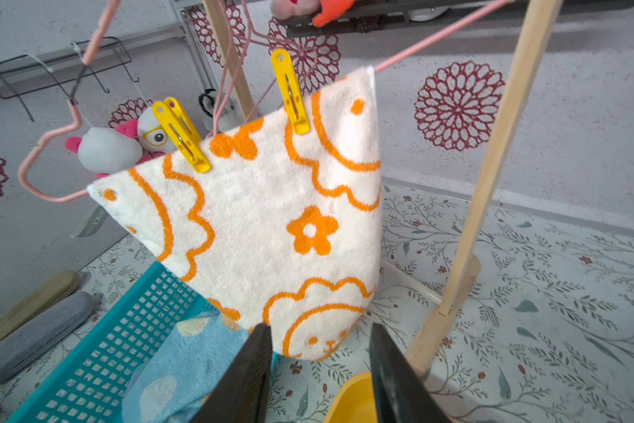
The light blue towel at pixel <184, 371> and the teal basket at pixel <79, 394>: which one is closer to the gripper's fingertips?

light blue towel

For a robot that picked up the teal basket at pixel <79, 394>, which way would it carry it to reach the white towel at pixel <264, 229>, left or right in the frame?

right

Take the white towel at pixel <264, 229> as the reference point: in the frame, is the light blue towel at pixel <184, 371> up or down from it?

down

